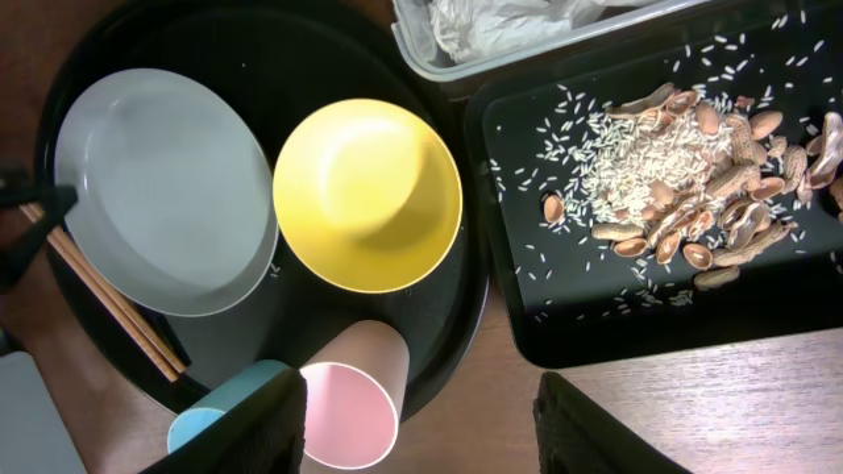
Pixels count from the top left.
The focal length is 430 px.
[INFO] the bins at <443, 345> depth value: 0.326 metres
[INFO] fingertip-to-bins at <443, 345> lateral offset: 0.018 metres to the right
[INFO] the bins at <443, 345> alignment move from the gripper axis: 0.018 metres to the right, then 0.140 metres down
